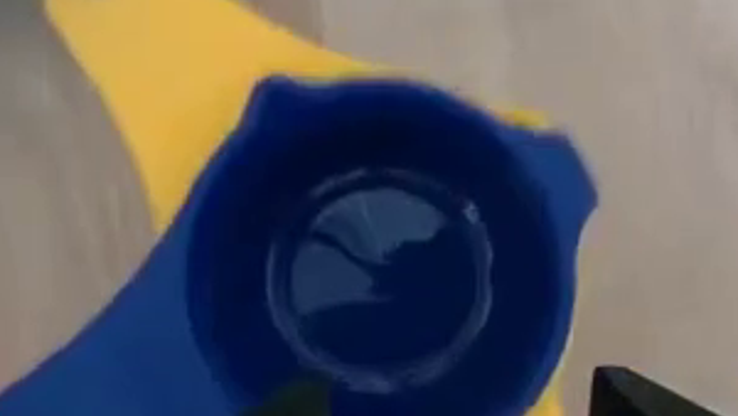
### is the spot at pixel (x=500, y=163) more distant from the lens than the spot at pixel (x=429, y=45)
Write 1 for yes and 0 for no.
0

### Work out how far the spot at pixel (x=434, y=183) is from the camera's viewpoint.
About 17.1 centimetres.

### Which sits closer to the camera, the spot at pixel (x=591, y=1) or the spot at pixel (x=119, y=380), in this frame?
The spot at pixel (x=119, y=380).

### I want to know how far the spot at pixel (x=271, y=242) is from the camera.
About 17.2 centimetres.

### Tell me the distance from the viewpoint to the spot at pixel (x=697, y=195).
About 19.3 centimetres.

